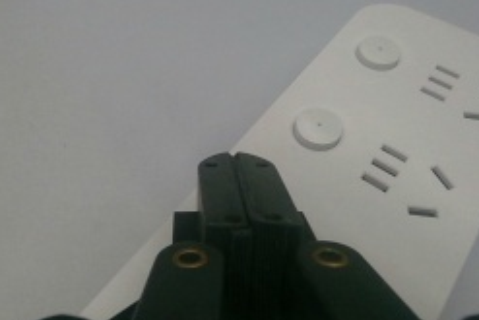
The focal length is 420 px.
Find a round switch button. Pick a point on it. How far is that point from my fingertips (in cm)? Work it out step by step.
Where the fingertips would meet: pixel (218, 187), depth ≈ 11.2 cm
Round switch button: pixel (379, 51), depth ≈ 14.4 cm
Forward = object depth - fingertip depth = 14.4 - 11.2 = 3.2 cm
Right of the fingertips ≈ 5.7 cm
Down from the fingertips ≈ -4.5 cm
Total distance = √(forward² + right² + down²) = √(3.2² + 5.7² + (-4.5)²) = 7.9 cm
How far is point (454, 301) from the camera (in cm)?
13.1
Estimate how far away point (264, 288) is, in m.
0.074
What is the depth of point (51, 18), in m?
0.208
